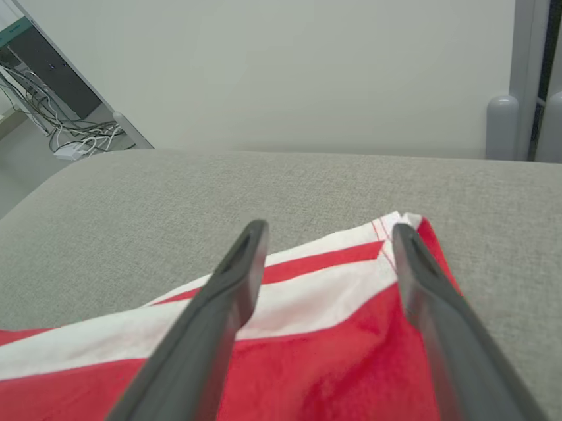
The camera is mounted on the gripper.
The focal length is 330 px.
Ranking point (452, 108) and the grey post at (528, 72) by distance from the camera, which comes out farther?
point (452, 108)
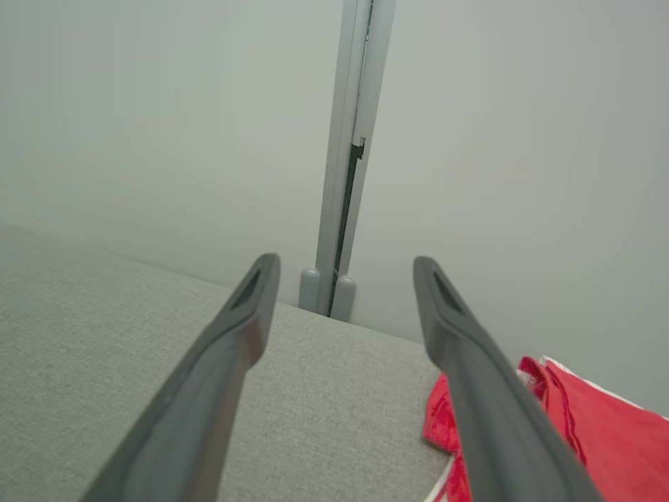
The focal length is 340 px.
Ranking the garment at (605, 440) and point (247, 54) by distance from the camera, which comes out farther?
point (247, 54)
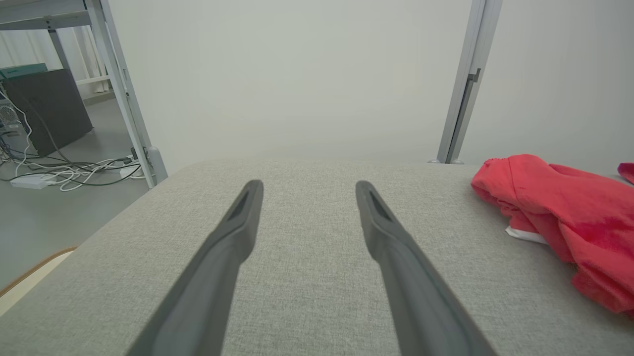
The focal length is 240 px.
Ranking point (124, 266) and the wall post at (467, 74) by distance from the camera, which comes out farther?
wall post at (467, 74)
